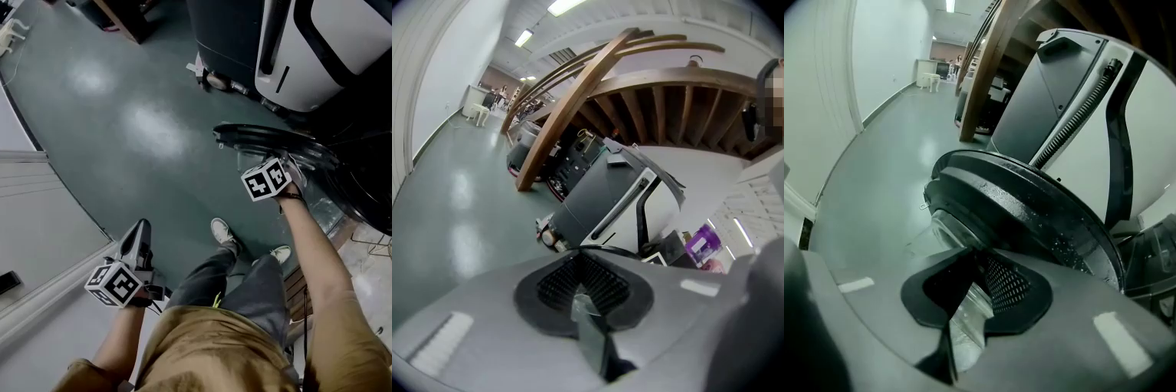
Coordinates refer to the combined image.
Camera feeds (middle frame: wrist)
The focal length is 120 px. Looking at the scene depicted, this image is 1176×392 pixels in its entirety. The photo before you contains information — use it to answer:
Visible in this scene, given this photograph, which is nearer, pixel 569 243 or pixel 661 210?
pixel 661 210

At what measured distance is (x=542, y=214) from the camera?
1231 mm

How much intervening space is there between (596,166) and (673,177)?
0.549 meters

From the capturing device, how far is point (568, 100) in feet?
2.777

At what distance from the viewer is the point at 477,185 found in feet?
2.827

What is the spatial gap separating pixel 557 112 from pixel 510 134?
6.105 ft

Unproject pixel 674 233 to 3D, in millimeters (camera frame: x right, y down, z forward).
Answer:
(697, 300, 795)

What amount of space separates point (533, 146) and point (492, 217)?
806mm

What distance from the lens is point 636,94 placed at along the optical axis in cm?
89.5

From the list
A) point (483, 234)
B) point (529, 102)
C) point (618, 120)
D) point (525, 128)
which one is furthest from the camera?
point (529, 102)

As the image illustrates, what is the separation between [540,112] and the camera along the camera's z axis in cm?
136.4

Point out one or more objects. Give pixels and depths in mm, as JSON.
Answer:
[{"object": "wooden stair beam", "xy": [566, 108], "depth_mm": 895}]

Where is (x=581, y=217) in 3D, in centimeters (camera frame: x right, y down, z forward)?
(-4.4, 14.8, 79.8)

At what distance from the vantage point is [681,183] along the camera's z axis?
1521mm

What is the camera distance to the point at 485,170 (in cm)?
107.6

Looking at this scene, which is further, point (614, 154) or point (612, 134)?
point (612, 134)

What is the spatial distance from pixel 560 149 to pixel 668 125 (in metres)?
1.530

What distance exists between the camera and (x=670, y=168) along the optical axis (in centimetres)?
160.3
